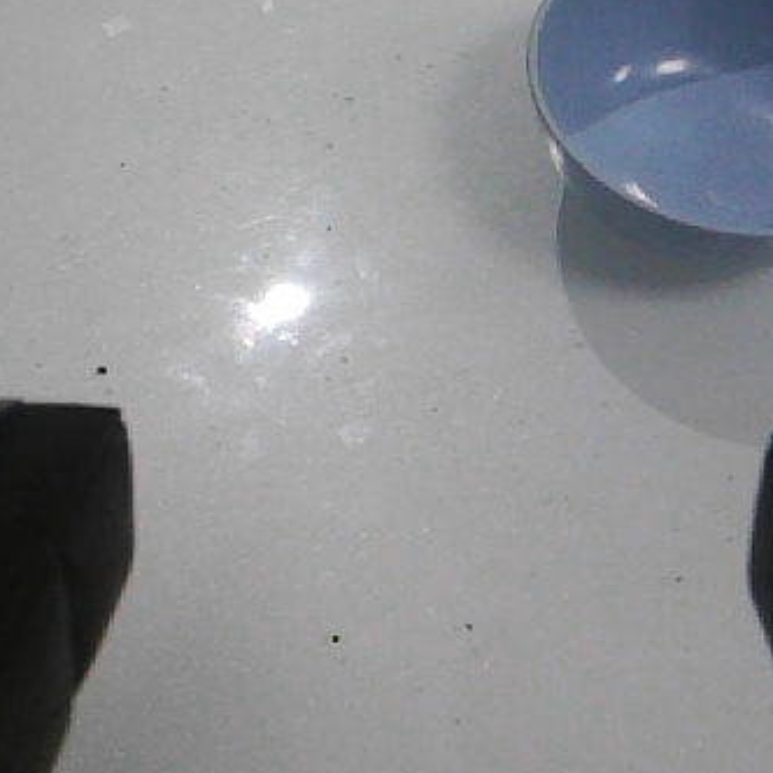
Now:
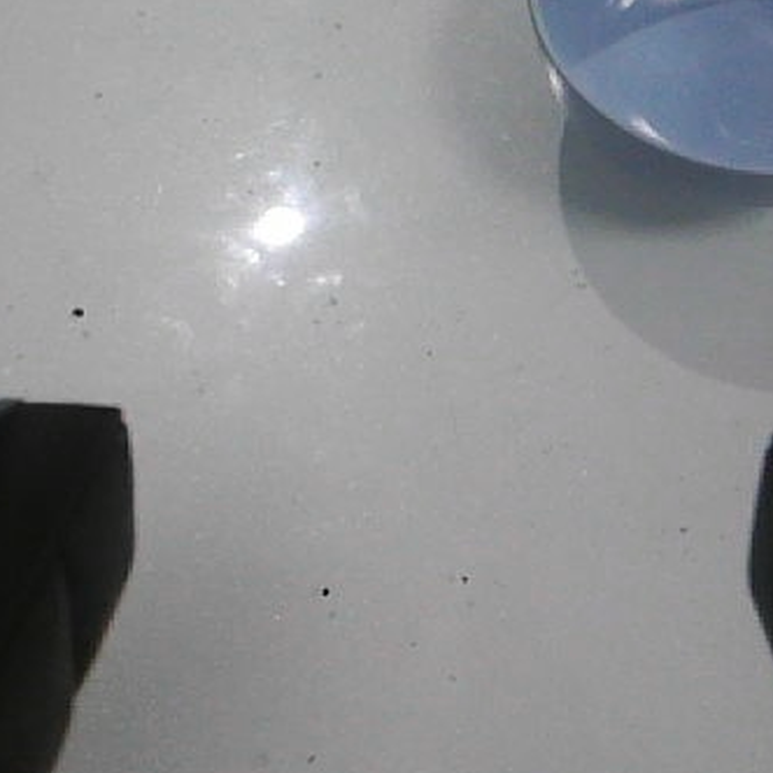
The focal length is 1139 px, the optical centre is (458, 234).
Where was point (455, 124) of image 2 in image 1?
[459, 192]
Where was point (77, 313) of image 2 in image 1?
[101, 371]
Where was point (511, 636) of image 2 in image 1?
[512, 682]
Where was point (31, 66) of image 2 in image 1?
[59, 138]
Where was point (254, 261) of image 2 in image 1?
[269, 322]
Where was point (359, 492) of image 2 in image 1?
[367, 542]
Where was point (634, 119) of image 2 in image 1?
[628, 186]
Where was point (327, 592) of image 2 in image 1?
[336, 639]
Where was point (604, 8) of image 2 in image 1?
[599, 82]
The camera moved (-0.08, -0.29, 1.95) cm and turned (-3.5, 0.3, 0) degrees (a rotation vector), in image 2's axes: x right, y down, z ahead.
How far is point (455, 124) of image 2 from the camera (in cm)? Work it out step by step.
Same point in image 1: (459, 192)
Lens distortion: small
With the camera's turn undone = (459, 192) rotated by (3.5, -0.3, 0) degrees = (453, 122)
Parallax in x = 453 - 455 = -2 px, too small to triangulate
Depth by eye: about 38.9 cm
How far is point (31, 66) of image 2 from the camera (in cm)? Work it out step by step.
Same point in image 1: (59, 138)
Lens distortion: small
With the camera's turn undone = (59, 138) rotated by (3.5, -0.3, 0) degrees = (49, 67)
Parallax in x = 49 - 31 = 18 px
Pixels from centre = 49 - 458 = -409 px
Depth = (focal length * move right - pixels from centre * move ahead) / parallax = (1139 * (-0.08) - (-409) * 1.95) / 18 = (-91.12 - (-797.55)) / 18 = 706.43 / 18 = 39.2 cm
